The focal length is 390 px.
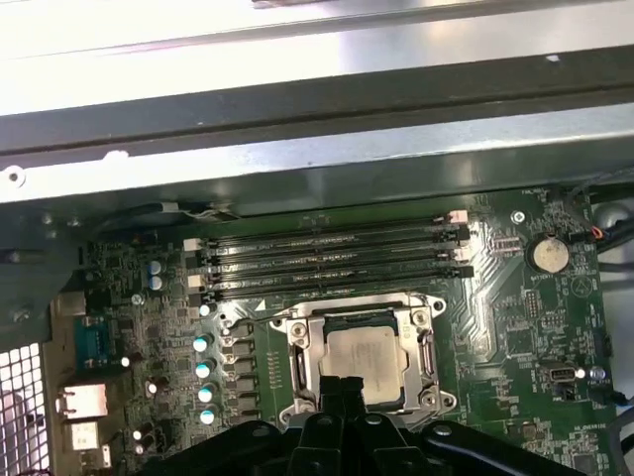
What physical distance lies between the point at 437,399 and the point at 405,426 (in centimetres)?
12.5

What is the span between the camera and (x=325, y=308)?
0.747 ft

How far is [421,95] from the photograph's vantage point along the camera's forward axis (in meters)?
0.081

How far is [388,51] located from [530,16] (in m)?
0.097

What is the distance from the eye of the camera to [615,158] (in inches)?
6.54

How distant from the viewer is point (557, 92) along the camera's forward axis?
0.267ft

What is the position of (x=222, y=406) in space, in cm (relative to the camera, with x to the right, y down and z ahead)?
(-5.4, 9.6, 23.0)

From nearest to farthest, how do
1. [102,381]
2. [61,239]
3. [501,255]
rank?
[61,239]
[102,381]
[501,255]

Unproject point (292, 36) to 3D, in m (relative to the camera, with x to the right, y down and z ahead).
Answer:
(-0.015, -0.138, 0.263)

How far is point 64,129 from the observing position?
83 mm

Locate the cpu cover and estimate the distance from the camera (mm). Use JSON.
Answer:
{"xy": [299, 349], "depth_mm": 227}

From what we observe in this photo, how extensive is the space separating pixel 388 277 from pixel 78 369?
18.4 centimetres

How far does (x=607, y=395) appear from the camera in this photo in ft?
0.723

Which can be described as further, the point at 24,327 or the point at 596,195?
the point at 596,195

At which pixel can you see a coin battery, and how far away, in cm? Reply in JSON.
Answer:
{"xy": [547, 254], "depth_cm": 22.2}

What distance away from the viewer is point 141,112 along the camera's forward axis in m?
0.083

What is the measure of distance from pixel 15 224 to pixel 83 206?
0.025 metres

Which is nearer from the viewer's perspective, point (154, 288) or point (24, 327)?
point (24, 327)

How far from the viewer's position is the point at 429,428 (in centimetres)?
11.0
